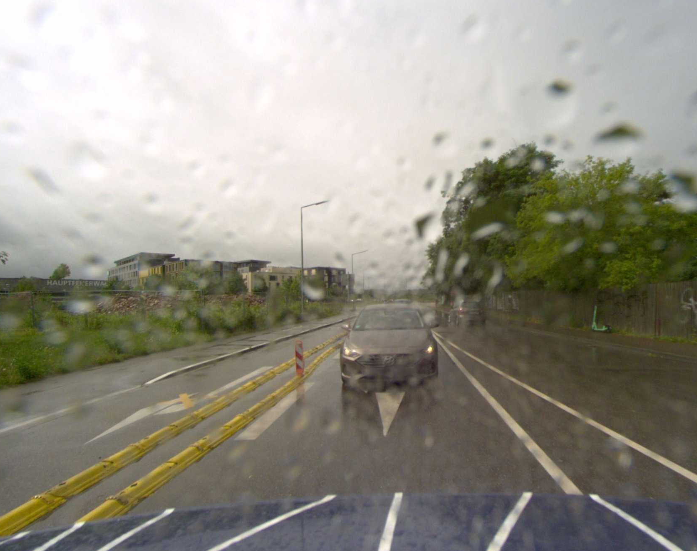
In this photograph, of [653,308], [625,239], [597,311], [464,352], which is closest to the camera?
[464,352]

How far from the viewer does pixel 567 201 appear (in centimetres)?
1549

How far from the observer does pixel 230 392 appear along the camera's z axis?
7460mm

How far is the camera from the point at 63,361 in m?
9.91

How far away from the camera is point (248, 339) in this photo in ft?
54.5

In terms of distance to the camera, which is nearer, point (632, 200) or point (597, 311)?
point (597, 311)

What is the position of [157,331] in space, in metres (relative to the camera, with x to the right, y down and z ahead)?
(-7.72, 2.37, 17.03)

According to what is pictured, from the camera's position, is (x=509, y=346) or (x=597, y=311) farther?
(x=597, y=311)

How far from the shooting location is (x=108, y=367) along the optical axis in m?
10.3

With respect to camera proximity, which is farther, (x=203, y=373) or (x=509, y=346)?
(x=509, y=346)

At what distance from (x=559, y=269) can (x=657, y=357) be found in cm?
844

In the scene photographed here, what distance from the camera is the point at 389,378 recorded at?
6.33m

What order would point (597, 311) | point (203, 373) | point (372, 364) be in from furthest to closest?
point (597, 311)
point (203, 373)
point (372, 364)

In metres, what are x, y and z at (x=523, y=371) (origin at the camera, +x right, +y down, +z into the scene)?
(4.11, 2.21, 8.23)

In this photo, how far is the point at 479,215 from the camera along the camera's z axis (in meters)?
26.4

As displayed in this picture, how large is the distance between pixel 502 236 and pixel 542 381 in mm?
17140

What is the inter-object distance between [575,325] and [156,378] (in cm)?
1727

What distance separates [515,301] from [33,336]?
26705mm

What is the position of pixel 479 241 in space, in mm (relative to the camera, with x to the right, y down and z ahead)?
(10178, -2596, 28142)

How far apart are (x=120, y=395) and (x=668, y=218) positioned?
2042 centimetres

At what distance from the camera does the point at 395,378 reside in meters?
6.35

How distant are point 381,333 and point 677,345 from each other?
34.3ft

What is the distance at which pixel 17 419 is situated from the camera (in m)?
6.39
